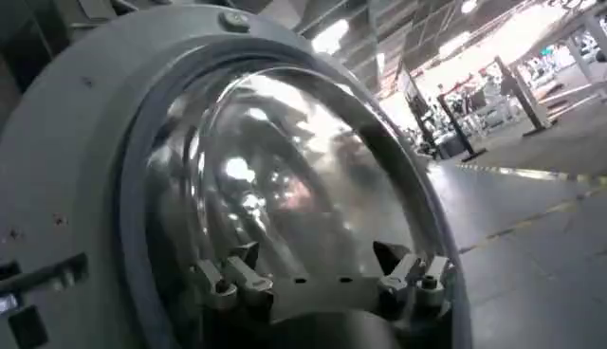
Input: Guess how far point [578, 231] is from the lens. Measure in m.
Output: 1.181 meters
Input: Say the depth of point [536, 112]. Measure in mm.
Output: 3535 millimeters
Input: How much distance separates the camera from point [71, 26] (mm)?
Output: 382 millimeters
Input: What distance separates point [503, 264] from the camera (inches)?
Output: 49.5 inches
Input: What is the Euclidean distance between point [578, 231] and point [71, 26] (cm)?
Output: 159.7 centimeters
